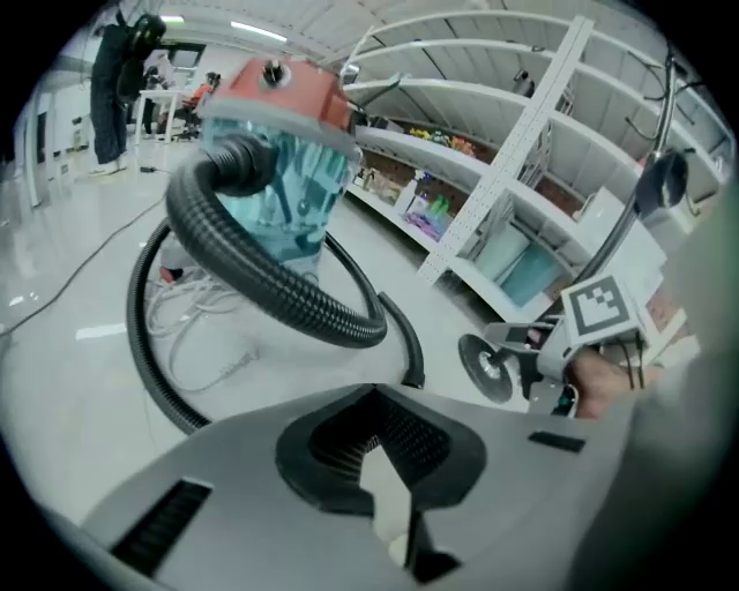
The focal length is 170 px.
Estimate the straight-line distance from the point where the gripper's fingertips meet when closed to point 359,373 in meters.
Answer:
0.262

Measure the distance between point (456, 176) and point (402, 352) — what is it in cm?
116.0

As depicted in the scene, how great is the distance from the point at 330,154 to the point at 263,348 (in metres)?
0.356

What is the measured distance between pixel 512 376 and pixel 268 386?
0.897m

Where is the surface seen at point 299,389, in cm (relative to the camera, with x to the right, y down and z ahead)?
(-12.4, 15.8, 26.7)

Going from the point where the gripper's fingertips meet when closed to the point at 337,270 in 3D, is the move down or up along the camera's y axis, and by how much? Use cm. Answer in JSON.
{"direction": "up", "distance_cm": 14.4}

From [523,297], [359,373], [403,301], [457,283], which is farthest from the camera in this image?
[457,283]

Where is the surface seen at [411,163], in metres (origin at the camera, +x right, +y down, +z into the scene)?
(0.366, -1.249, 1.373)

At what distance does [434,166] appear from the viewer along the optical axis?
1.066 metres

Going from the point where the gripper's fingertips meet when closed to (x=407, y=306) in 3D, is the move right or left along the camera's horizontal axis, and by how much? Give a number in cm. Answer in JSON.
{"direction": "right", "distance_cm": 11.8}

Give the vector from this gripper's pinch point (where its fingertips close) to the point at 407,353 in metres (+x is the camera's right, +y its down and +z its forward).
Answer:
(0.085, 0.099, 0.343)

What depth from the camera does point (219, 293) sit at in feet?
0.957

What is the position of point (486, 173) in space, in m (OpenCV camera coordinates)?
(0.489, -0.530, 0.576)

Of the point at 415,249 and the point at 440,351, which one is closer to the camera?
the point at 440,351

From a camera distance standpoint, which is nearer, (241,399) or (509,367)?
(241,399)

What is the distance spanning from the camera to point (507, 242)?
2.486ft

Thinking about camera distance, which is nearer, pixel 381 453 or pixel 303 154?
pixel 303 154

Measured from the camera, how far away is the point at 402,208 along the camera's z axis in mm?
1074

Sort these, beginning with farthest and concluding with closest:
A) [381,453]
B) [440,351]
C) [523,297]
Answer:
1. [523,297]
2. [440,351]
3. [381,453]

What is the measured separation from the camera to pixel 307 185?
0.248 metres

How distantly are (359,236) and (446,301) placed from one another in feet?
1.896

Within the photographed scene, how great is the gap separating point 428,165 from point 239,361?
1.597 metres

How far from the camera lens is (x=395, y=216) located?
0.936 m

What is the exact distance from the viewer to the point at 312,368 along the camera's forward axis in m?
0.306

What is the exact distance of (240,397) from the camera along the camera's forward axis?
0.209 meters

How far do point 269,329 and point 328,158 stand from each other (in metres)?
0.330

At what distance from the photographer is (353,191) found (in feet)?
3.788
